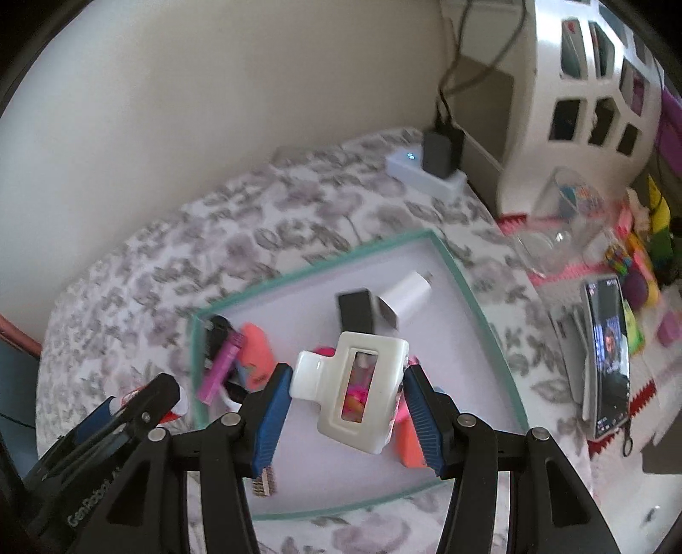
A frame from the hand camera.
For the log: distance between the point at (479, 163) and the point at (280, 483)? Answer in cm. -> 53.5 centimetres
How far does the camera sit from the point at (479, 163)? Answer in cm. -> 36.9 centimetres
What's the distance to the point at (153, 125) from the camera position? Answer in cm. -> 31.6 centimetres
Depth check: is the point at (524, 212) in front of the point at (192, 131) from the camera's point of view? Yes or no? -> Yes
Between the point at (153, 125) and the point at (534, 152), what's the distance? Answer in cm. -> 62.1 centimetres
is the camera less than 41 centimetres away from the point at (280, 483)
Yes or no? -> Yes
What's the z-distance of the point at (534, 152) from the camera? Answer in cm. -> 20.8 centimetres
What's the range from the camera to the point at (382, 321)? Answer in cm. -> 25.9 centimetres
